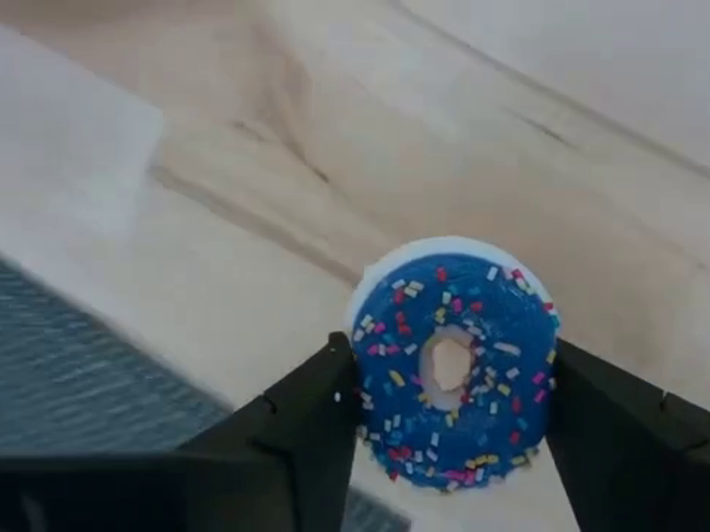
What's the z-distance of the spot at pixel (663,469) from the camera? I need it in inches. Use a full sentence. The range from the camera to the spot at pixel (663,469) is 2.2 inches.
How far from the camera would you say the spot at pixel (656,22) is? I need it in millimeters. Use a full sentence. Relative to the camera, the spot at pixel (656,22) sits at a depth of 106 millimeters.
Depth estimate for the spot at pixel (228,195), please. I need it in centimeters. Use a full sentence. In camera coordinates, the spot at pixel (228,195) has a depth of 14.1 centimeters.
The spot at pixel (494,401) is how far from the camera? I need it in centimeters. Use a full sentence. The spot at pixel (494,401) lies at roughly 8.8 centimeters from the camera.
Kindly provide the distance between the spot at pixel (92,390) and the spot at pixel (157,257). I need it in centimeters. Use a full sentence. The segment joining the spot at pixel (92,390) and the spot at pixel (157,257) has a length of 5.3 centimeters.
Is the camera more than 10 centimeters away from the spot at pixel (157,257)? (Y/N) Y
